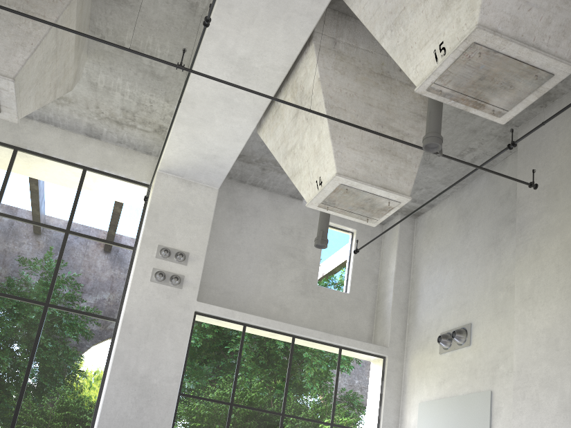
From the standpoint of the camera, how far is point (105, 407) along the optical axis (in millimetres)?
11170

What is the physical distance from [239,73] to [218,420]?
19.7m

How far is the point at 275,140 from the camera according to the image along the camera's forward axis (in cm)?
1082

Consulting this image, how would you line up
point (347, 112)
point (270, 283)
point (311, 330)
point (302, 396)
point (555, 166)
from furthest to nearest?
point (302, 396)
point (270, 283)
point (311, 330)
point (555, 166)
point (347, 112)

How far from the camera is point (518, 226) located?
10.7m

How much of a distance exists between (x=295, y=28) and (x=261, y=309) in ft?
22.4

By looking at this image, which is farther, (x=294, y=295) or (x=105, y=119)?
(x=294, y=295)

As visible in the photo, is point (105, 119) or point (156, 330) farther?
point (105, 119)

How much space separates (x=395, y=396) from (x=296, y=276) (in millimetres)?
3601

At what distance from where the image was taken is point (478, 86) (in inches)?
269

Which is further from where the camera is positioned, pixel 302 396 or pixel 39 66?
pixel 302 396

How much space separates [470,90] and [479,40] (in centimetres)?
75

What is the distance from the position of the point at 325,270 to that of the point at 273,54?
31.6 metres

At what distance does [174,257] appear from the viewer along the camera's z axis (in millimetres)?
12813

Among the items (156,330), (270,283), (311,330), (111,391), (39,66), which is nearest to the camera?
(39,66)

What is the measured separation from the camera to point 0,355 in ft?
73.2

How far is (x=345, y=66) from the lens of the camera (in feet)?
30.9

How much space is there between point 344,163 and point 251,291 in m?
6.02

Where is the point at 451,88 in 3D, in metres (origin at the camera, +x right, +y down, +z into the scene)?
(1.80, -1.35, 6.91)

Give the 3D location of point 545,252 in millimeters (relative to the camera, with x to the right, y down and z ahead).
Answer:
(4161, 622, 9884)

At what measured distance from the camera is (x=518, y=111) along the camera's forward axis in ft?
23.4

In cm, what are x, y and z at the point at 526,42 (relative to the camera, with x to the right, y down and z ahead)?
(235, -165, 629)

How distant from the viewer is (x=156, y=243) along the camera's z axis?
12808mm
